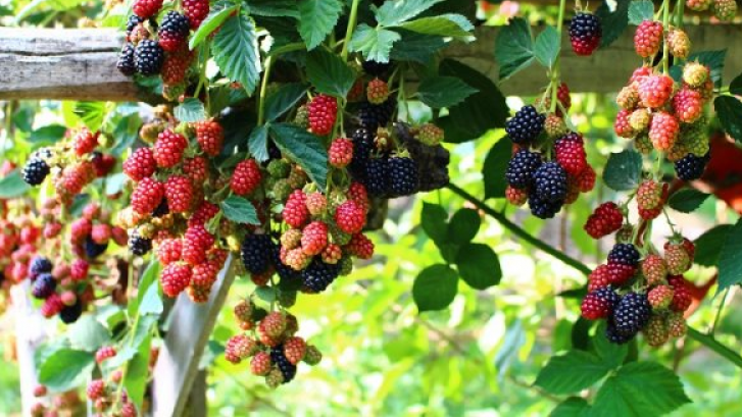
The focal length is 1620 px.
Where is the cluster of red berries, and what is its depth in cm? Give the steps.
Location: (546, 156)
Opposite edges: (545, 91), (547, 218)
Apparent size = √((547 - 545)² + (218 - 91)²) = 127 px
Real size ≈ 6.5 cm
Depth = focal length × real size / apparent size = 1620 × 6.5 / 127 = 82.9 cm
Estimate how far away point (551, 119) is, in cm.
82.2
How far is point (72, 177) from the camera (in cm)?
99.5
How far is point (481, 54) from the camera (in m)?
1.026
